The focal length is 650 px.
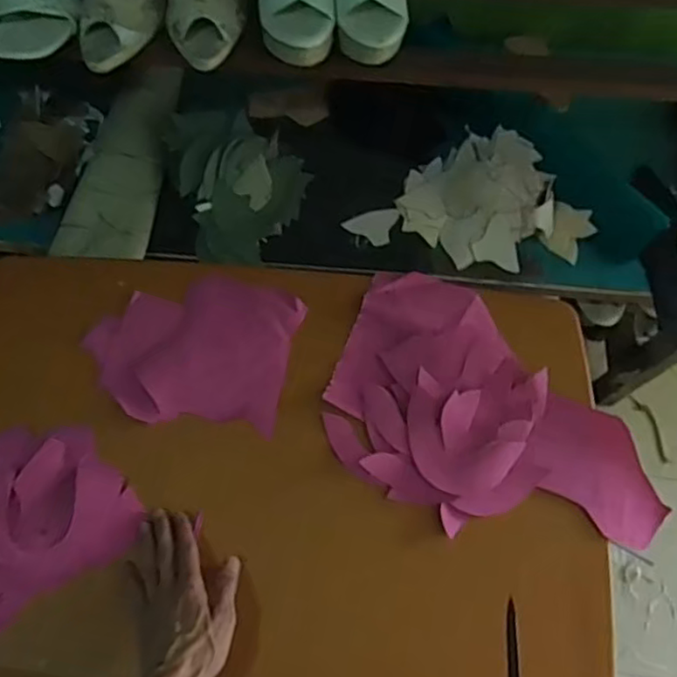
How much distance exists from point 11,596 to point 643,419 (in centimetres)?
132.4

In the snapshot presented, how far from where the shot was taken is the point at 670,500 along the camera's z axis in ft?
4.65

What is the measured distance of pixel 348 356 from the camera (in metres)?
0.74

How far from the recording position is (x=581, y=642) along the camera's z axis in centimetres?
63.9

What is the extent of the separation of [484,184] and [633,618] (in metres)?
0.94

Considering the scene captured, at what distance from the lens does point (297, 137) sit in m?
1.01

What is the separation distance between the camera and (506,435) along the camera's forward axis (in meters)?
0.71

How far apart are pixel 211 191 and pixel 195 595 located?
0.53 meters

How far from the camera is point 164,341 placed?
0.74 m

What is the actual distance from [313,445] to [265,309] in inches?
6.62

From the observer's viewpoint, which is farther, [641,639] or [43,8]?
[641,639]

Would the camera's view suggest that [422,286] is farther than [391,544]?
Yes

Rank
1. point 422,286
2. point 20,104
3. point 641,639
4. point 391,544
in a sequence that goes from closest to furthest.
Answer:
point 391,544 < point 422,286 < point 20,104 < point 641,639

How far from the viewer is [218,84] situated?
3.228 ft

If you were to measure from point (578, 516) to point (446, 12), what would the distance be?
0.82m

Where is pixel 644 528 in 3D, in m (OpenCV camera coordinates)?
(0.320, 0.199, 0.700)

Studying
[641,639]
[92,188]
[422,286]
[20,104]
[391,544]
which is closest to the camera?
[391,544]

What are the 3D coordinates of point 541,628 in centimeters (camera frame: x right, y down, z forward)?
(19.5, 28.0, 63.9)

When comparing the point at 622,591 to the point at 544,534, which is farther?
the point at 622,591

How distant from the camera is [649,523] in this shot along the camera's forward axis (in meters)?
0.70

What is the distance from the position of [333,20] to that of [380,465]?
485 mm

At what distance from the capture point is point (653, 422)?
4.840 feet

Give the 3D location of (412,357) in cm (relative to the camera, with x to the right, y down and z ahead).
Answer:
(8.4, 2.2, 74.4)
